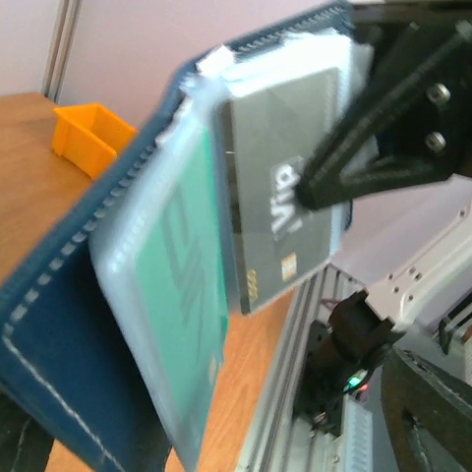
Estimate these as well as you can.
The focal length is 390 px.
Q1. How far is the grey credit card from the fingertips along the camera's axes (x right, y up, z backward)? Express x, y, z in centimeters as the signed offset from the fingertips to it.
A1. (1.6, 6.7, -2.4)

